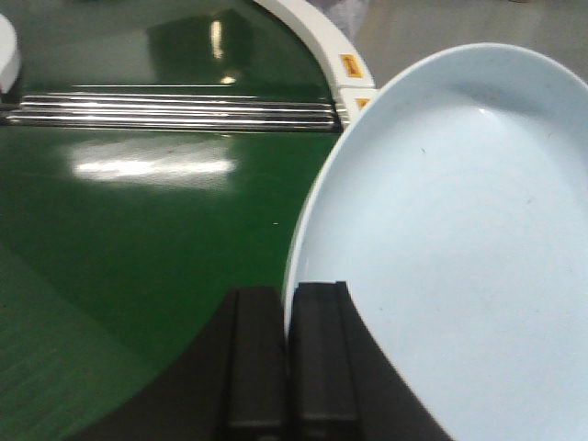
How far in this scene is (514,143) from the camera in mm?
184

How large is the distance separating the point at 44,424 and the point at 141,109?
45.1 cm

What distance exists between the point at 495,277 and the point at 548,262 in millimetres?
29

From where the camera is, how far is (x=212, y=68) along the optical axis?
78.8 centimetres

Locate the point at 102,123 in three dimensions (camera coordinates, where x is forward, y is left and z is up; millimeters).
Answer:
(642, 259, 110)

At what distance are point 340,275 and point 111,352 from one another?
0.318m

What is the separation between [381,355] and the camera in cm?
8.8

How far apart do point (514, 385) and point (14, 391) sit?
1.199 ft

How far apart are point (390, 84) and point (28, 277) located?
0.425 metres

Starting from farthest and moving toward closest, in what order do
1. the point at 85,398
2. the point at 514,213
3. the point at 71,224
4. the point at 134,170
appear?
the point at 134,170 > the point at 71,224 > the point at 85,398 > the point at 514,213

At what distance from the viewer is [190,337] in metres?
0.416

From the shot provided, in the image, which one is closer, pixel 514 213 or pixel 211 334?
pixel 211 334

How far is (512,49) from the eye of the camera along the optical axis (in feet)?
0.558

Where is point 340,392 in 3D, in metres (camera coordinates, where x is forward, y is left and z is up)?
(0.078, -0.009, -0.033)

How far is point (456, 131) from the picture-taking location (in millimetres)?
173

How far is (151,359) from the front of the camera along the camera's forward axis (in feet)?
1.296

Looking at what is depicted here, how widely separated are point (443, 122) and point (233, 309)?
112mm

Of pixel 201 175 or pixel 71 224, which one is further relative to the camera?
pixel 201 175

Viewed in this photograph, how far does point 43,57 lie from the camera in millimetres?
760

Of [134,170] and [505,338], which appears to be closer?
[505,338]

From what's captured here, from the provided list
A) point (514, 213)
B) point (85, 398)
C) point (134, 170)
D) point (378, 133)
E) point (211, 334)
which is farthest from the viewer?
point (134, 170)

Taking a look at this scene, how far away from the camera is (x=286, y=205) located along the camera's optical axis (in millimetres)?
558

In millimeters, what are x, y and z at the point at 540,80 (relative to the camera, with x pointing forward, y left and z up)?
(175, -97, 46)
